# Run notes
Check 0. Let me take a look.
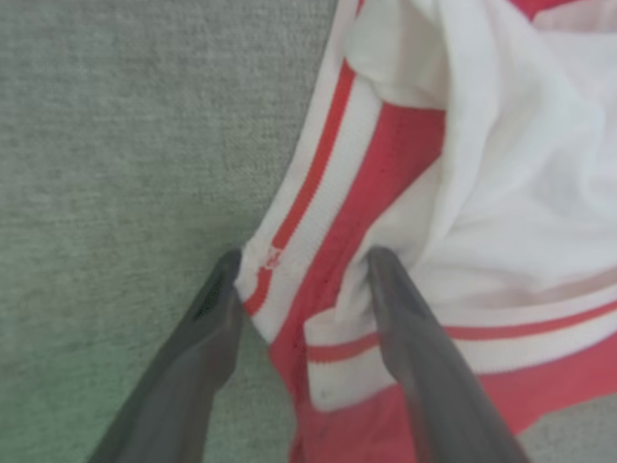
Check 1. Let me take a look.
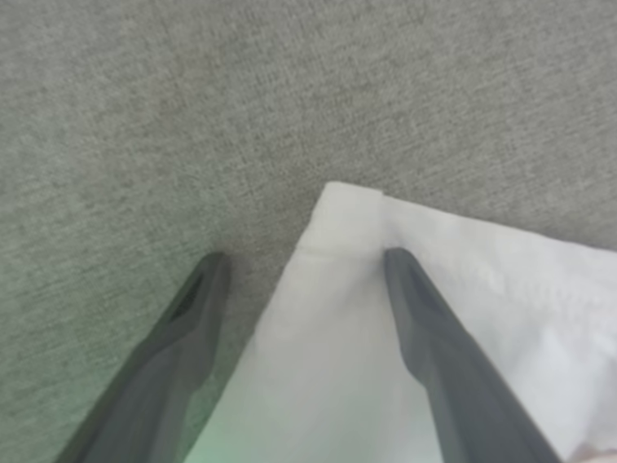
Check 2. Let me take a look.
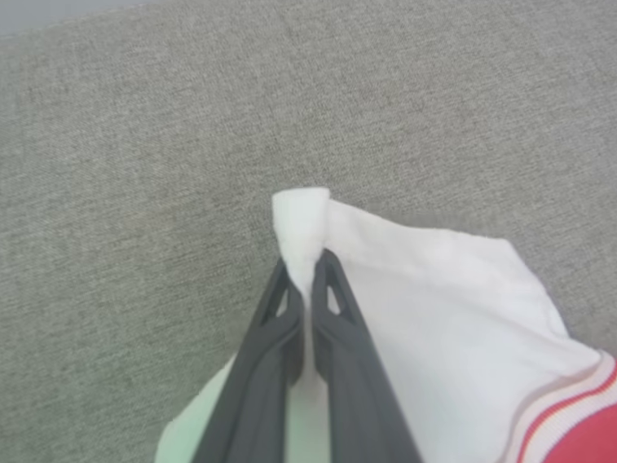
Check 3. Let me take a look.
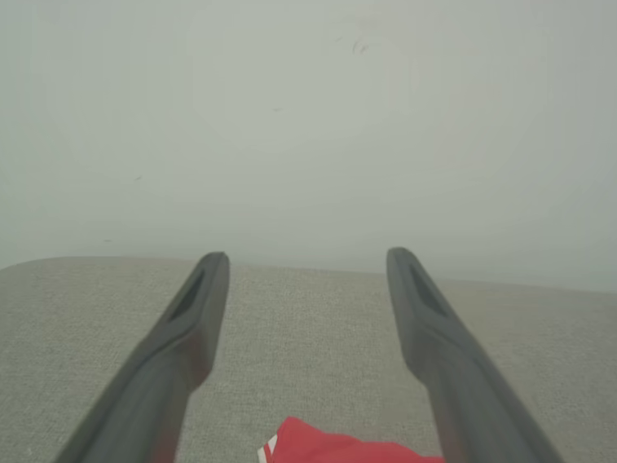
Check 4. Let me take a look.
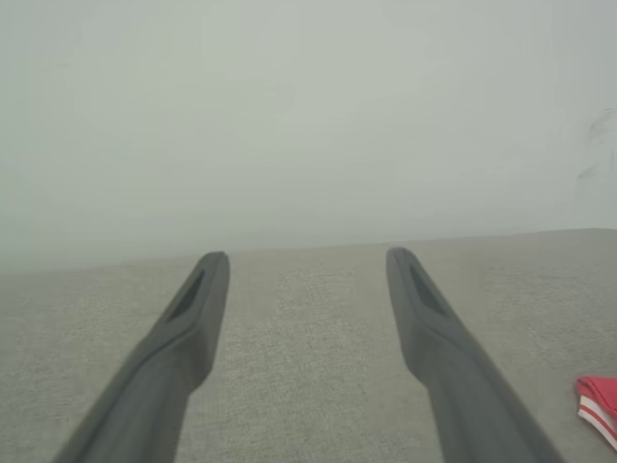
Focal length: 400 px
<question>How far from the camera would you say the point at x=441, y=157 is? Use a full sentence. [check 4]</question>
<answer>The range from the camera to the point at x=441, y=157 is 62 cm.</answer>
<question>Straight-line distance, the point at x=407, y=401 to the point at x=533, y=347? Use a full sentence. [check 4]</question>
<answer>The distance of the point at x=407, y=401 from the point at x=533, y=347 is about 12 cm.</answer>
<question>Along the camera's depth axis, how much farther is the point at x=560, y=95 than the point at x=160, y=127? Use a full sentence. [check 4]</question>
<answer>Taking the point at x=160, y=127 as the reference, the point at x=560, y=95 is farther away by 13 cm.</answer>
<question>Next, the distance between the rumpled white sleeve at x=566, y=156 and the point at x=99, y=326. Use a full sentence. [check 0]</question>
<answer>Between the rumpled white sleeve at x=566, y=156 and the point at x=99, y=326, the distance is 12 cm.</answer>
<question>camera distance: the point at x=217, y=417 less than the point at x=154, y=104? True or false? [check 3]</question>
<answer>True.</answer>
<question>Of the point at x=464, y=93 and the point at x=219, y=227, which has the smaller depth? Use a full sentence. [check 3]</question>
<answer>Of the point at x=464, y=93 and the point at x=219, y=227, the lower depth value goes to the point at x=464, y=93.</answer>
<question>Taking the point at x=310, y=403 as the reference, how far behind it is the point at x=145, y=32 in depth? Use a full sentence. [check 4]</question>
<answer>Taking the point at x=310, y=403 as the reference, the point at x=145, y=32 is farther away by 21 cm.</answer>
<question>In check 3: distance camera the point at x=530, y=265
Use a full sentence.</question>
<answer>Measured from the camera, the point at x=530, y=265 is 66 cm away.</answer>
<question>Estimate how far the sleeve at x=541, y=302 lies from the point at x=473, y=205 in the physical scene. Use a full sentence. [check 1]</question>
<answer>Between the point at x=473, y=205 and the sleeve at x=541, y=302, the distance is 3 cm.</answer>
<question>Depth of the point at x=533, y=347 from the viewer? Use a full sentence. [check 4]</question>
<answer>Looking through the camera, the point at x=533, y=347 is about 30 cm away.</answer>
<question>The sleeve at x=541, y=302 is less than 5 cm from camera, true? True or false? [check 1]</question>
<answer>False.</answer>
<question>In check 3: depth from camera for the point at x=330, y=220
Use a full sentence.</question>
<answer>By my estimate, the point at x=330, y=220 is 65 cm from the camera.</answer>
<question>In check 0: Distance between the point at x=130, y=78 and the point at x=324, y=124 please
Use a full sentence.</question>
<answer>The 3D distance between the point at x=130, y=78 and the point at x=324, y=124 comes to 4 cm.</answer>
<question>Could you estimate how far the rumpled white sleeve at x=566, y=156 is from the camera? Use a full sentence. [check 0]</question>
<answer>The distance between the lens and the rumpled white sleeve at x=566, y=156 is 9 cm.</answer>
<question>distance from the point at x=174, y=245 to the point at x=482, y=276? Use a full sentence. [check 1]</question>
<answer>The vector from the point at x=174, y=245 to the point at x=482, y=276 has a length of 8 cm.</answer>
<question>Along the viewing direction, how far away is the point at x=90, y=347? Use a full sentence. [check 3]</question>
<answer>Seen from the camera, the point at x=90, y=347 lies at a depth of 34 cm.</answer>
